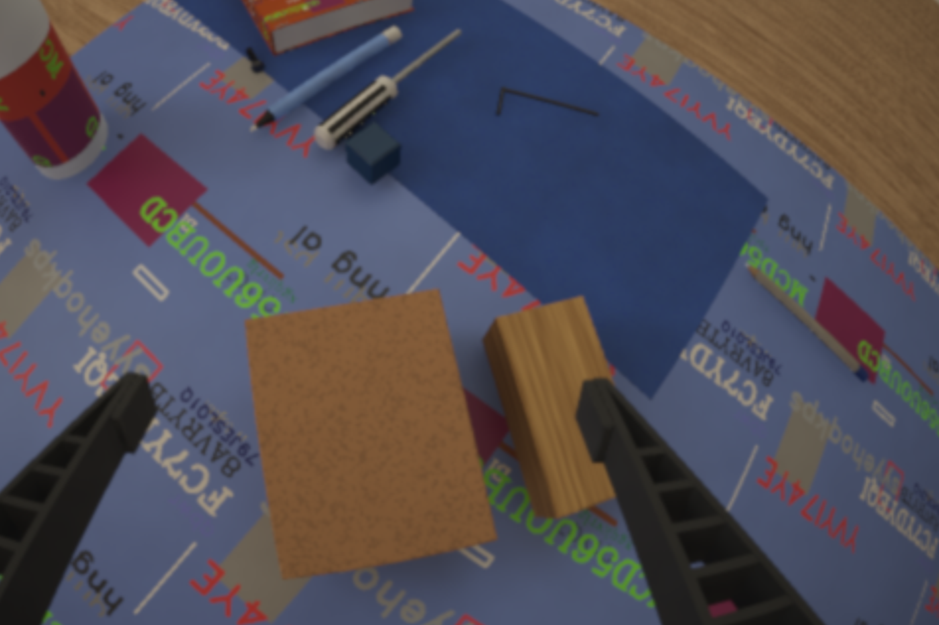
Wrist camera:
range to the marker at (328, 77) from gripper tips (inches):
12.0
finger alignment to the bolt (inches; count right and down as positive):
[-4.0, -2.1]
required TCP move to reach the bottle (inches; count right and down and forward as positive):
[-8.4, -3.0, 7.0]
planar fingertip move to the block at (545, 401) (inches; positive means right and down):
[2.9, 3.6]
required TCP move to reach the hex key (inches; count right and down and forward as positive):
[4.2, -0.9, 12.0]
